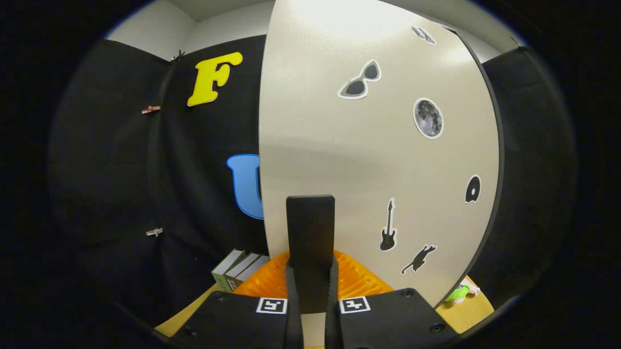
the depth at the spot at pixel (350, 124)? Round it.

About 15 cm.

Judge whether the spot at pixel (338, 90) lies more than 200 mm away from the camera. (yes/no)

No.

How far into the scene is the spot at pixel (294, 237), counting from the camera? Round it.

About 12 cm.

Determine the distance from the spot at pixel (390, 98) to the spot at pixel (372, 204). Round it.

About 12 cm.

